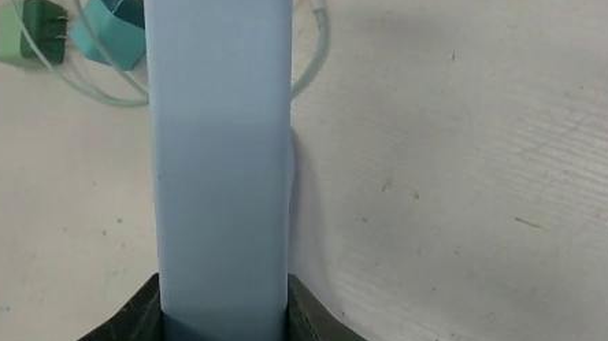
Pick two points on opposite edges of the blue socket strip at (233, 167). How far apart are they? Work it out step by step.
True size ≈ 2.7 cm
Endpoints: (154, 167), (292, 167)
Size in the image = 292 - 154 = 138 px
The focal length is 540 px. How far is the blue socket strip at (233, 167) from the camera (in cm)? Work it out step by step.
Depth = focal length × true size / size in the image = 540 × 2.7 / 138 = 10.6 cm
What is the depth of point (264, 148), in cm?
10.2
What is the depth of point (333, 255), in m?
0.273
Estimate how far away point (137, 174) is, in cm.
34.0
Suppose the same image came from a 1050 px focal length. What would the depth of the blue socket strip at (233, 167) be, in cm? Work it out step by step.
Depth = focal length × true size / size in the image = 1050 × 2.7 / 138 = 20.5 cm
